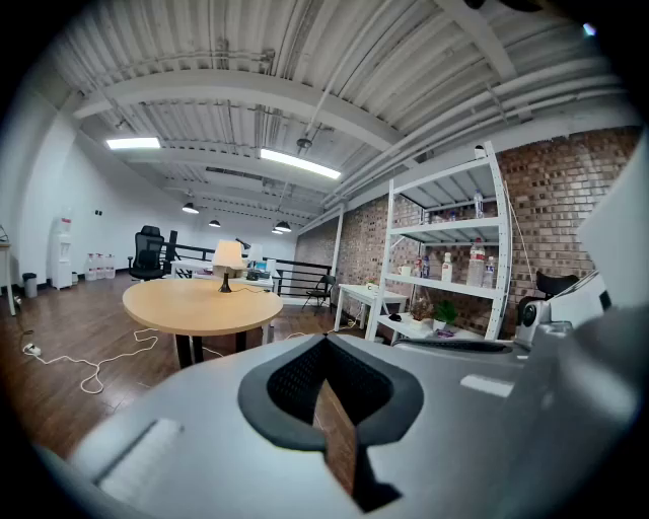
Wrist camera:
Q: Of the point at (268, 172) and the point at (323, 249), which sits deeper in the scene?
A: point at (323, 249)
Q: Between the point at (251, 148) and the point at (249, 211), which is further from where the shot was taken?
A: point at (249, 211)
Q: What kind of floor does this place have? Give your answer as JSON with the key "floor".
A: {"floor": "dark brown, wood-look floor"}
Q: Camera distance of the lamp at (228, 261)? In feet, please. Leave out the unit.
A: 2.9
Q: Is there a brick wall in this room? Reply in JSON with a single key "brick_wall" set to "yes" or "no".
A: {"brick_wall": "yes"}
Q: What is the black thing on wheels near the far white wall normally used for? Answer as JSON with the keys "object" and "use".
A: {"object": "office chair", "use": "sitting on, usually at a desk"}
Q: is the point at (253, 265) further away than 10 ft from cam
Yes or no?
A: No.
